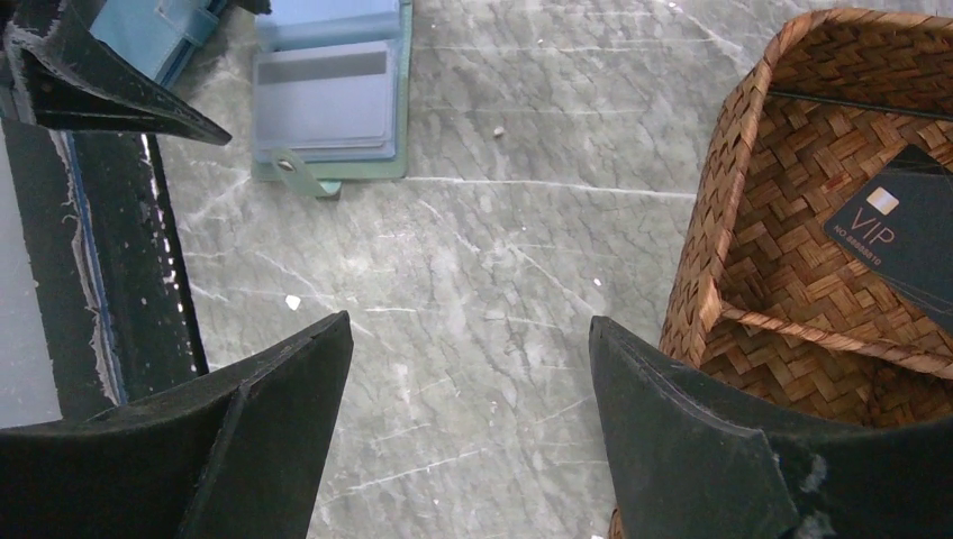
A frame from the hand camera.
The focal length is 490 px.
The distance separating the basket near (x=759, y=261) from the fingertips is 6.5 in.
